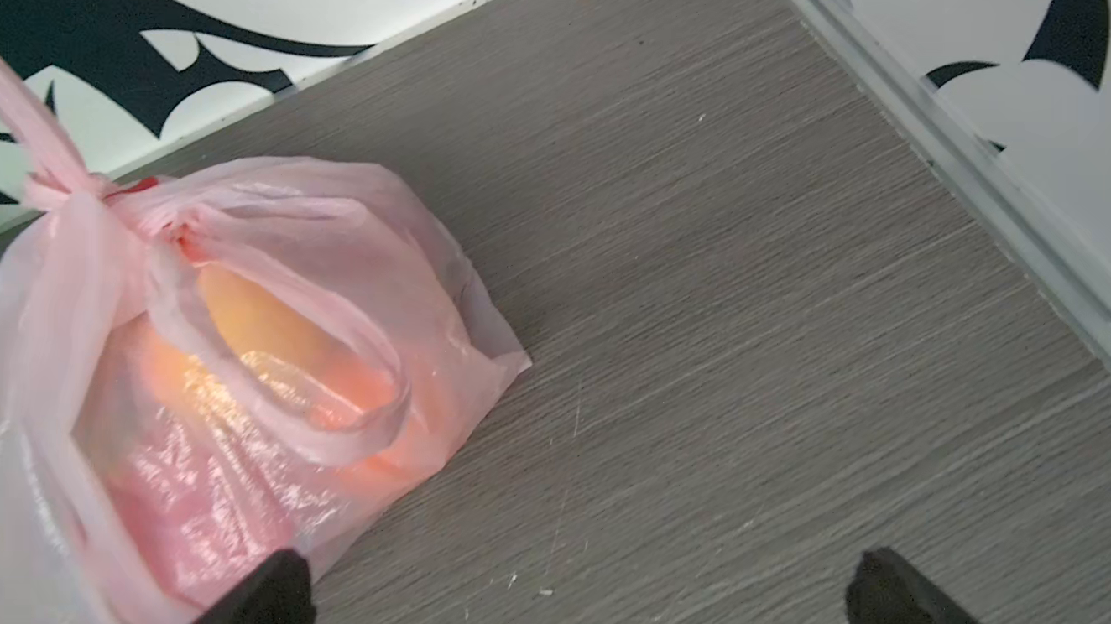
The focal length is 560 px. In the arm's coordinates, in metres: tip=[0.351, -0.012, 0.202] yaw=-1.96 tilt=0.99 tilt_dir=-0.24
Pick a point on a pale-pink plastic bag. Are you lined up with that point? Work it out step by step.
Pale-pink plastic bag: pixel (16, 443)
Spot straight below the gripper: (696, 583)
Offset right in the image ≈ -0.242 m
Offset up in the image ≈ 0.041 m
Image right, in the arm's axes = (cos(yaw), sin(yaw)) = (cos(-1.96), sin(-1.96)) = (-0.379, -0.925)
Image up, in the arm's axes = (-sin(yaw), cos(yaw)) = (0.925, -0.379)
Move = offset right × image right + offset up × image up = -0.242 × (-0.379, -0.925) + 0.041 × (0.925, -0.379) = (0.130, 0.208) m
New position = tip + move = (0.351, -0.012) + (0.130, 0.208) = (0.481, 0.196) m
Length of the move = √(0.130² + 0.208²) = 0.245 m
Lined up (within 0.02 m)? 0.245 ≥ 0.02, so no
